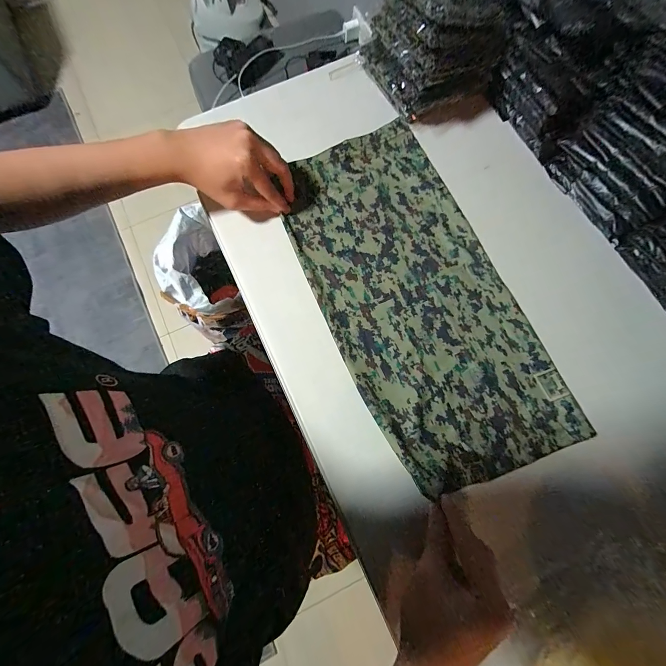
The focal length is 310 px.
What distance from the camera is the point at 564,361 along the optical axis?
46.9 cm

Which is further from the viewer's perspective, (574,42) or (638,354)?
(638,354)

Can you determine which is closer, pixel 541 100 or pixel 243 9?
pixel 541 100

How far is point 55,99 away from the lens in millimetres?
1440

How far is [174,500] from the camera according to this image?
252 mm

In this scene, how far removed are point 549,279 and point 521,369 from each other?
21.3 centimetres

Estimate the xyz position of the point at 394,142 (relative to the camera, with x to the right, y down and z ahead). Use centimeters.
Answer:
(8.9, -27.8, 45.0)

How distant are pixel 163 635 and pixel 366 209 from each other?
0.452 metres

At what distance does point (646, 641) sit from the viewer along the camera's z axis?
289mm

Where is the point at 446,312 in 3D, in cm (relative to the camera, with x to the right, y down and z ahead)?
(14.4, -2.6, 39.2)

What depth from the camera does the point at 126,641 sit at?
0.568 ft

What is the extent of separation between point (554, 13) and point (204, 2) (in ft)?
4.587

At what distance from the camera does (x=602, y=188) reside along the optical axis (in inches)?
15.37

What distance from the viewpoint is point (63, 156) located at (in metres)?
0.332

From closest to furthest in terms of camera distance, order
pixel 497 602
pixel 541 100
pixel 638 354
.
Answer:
1. pixel 497 602
2. pixel 541 100
3. pixel 638 354

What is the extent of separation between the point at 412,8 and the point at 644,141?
303 mm

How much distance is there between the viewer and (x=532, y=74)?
0.393m

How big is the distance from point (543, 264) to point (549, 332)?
0.364 feet

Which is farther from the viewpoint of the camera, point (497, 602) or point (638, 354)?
point (638, 354)

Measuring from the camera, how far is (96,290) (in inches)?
45.54

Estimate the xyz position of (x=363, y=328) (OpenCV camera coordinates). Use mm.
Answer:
(38, -5, 387)

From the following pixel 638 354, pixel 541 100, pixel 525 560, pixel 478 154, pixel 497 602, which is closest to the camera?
pixel 497 602

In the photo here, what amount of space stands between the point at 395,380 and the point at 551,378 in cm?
18.4
